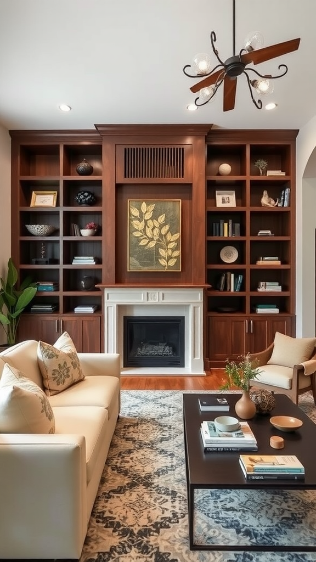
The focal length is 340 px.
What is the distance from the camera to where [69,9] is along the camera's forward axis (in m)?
2.35

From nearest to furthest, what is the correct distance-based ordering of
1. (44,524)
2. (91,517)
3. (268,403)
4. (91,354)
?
(44,524)
(91,517)
(268,403)
(91,354)

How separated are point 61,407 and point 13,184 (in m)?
3.51

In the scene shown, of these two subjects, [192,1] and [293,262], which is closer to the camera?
[192,1]

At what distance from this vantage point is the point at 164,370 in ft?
15.1

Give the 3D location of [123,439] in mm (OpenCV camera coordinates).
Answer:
(-275, 1251, 2674)

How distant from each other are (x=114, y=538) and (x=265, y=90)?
2816 mm

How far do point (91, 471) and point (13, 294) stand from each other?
10.4ft

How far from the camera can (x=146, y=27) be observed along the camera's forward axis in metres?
2.52

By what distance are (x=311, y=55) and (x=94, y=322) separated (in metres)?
3.74

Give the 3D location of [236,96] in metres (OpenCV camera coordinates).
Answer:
(0.83, -1.94, 3.56)

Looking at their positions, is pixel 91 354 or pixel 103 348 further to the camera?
pixel 103 348

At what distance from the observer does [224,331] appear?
469 cm

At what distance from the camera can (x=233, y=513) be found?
6.07 feet

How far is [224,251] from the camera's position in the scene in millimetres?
4883

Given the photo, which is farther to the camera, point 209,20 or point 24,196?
point 24,196

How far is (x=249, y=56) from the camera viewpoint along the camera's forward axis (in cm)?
199

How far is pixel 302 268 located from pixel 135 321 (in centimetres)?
237

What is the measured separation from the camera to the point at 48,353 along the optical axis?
246 centimetres

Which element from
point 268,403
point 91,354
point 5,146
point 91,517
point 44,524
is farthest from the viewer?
point 5,146

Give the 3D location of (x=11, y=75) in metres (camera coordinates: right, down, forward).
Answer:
(-1.40, -1.96, 3.23)

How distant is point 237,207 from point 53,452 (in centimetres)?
395

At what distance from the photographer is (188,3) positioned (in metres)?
2.29
